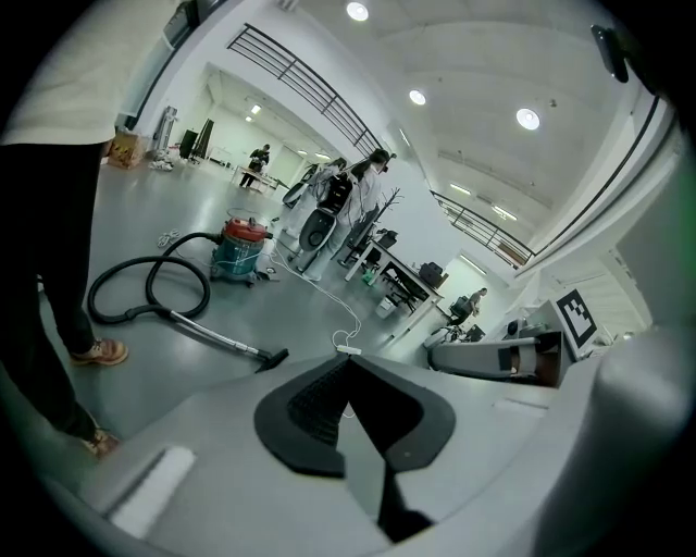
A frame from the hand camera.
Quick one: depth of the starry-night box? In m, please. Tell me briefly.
This photo doesn't show any starry-night box.
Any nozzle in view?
yes
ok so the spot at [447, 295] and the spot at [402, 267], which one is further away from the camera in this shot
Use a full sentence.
Of the pair the spot at [447, 295] and the spot at [402, 267], the one farther out is the spot at [447, 295].
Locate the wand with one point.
[211, 331]
